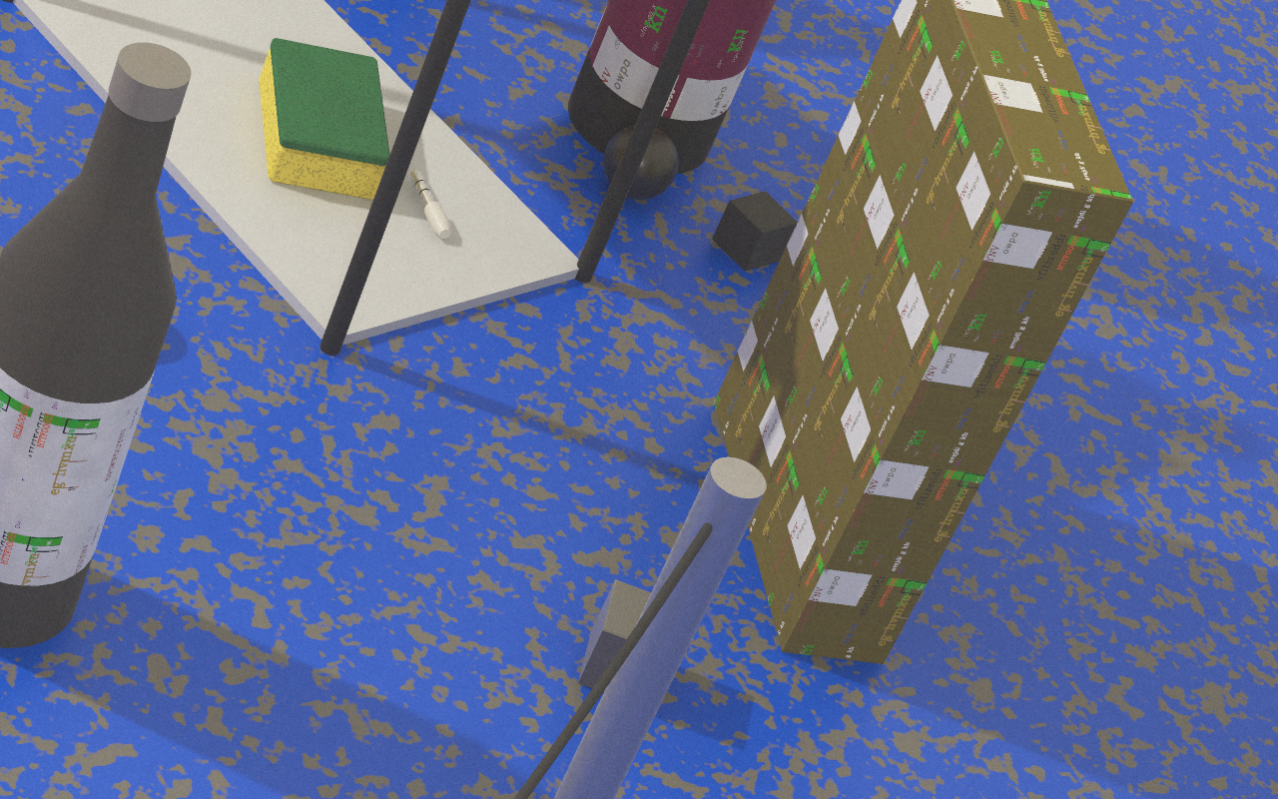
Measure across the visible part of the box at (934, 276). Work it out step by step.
Physical size ≈ 33.1 cm
Endpoints: (774, 621), (1055, 19)
Size in pixels = √((1055 - 774)² + (621 - 19)²) = 664 px
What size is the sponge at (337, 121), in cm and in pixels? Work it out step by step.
Physical size ≈ 6.9 cm
Endpoints: (262, 107), (385, 130)
Size in pixels = √((385 - 262)² + (130 - 107)²) = 125 px
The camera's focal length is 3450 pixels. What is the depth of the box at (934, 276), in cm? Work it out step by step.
Depth = focal length × physical size / size in pixels = 3450 × 33.1 / 664 = 172.0 cm
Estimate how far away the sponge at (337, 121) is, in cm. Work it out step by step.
Depth = focal length × physical size / size in pixels = 3450 × 6.9 / 125 = 190.4 cm
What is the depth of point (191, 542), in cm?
163.4
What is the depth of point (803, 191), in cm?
203.4
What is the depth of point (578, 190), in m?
1.957
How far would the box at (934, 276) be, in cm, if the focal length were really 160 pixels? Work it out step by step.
Depth = focal length × physical size / size in pixels = 160 × 33.1 / 664 = 8.0 cm
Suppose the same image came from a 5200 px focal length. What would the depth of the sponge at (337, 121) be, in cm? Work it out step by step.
Depth = focal length × physical size / size in pixels = 5200 × 6.9 / 125 = 287.0 cm
